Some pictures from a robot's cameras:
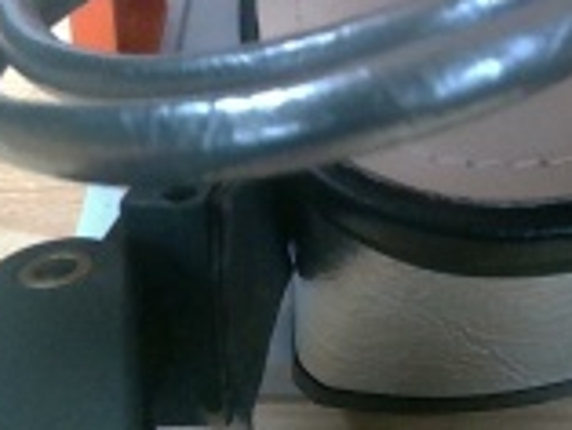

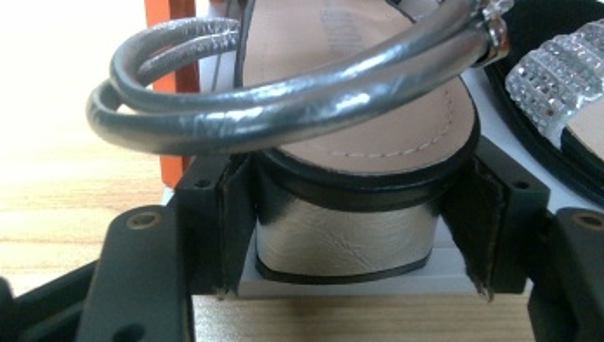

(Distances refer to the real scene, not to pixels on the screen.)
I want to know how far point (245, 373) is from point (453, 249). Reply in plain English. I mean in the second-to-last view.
I'd say 26 mm.
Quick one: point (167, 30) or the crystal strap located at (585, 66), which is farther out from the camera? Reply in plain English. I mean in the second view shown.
the crystal strap located at (585, 66)
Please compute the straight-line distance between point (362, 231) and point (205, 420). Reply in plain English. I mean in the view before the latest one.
~25 mm
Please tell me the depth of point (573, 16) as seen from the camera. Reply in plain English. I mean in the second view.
Around 170 mm.
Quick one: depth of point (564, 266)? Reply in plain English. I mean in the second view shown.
Depth: 60 mm.
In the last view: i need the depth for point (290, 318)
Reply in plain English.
I'd say 112 mm.
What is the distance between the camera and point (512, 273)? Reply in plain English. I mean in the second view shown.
Point (512, 273) sits about 76 mm away.
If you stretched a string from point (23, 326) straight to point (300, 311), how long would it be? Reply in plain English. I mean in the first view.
Around 38 mm, point to point.
